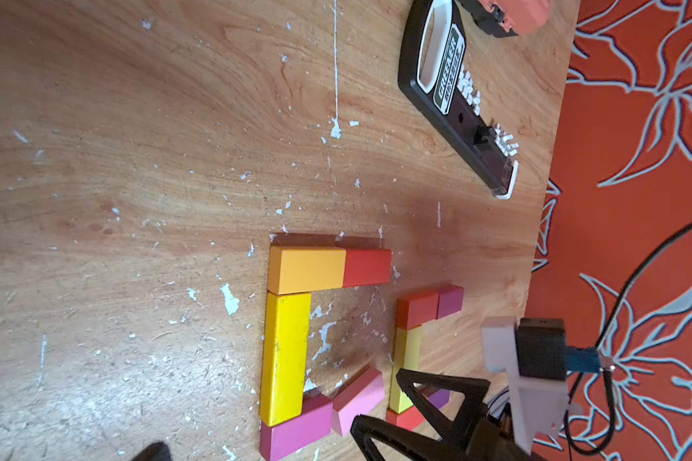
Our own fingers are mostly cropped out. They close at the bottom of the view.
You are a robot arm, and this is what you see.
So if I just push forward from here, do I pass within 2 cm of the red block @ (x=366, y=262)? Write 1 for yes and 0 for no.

0

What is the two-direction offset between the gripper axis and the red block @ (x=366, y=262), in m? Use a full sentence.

Move the gripper 0.030 m to the right and 0.029 m down.

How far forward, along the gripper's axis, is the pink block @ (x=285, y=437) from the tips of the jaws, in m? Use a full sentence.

The pink block @ (x=285, y=437) lies ahead of the gripper tips, along the gripper axis, by 0.106 m.

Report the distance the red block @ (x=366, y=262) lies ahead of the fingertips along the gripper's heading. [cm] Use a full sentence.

In the gripper's forward direction, the gap from the tips to the red block @ (x=366, y=262) measures 18.7 cm.

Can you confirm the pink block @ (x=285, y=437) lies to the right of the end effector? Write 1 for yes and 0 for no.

0

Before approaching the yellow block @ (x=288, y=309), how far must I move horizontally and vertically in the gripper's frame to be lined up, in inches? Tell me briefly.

Move 1.2 in to the left and 1.5 in down.

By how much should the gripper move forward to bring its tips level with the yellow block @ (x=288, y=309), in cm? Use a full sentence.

Along the gripper's pointing direction, the yellow block @ (x=288, y=309) lies ahead of the fingertips by 13.2 cm.

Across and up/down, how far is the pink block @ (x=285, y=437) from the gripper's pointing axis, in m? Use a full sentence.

The gripper should go 0.035 m to the left and 0.128 m down.

